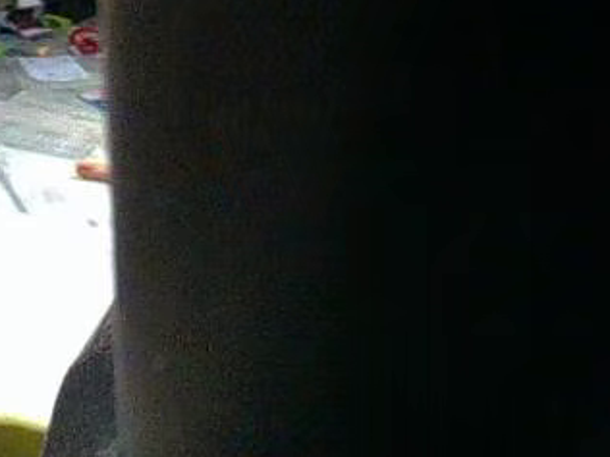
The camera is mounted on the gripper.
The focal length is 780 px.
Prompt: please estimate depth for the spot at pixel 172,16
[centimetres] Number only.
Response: 5.9

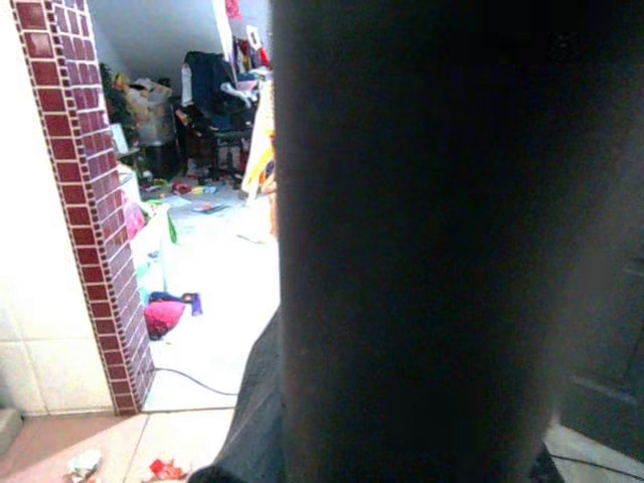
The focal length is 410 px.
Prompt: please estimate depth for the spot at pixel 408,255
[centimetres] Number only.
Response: 6.3

